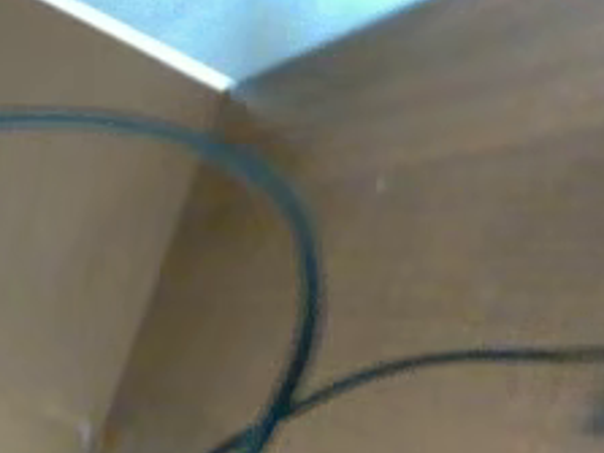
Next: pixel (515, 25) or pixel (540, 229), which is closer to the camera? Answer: Pixel (540, 229) is in front.
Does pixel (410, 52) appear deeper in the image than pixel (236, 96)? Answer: no
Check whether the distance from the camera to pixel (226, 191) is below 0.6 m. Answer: no
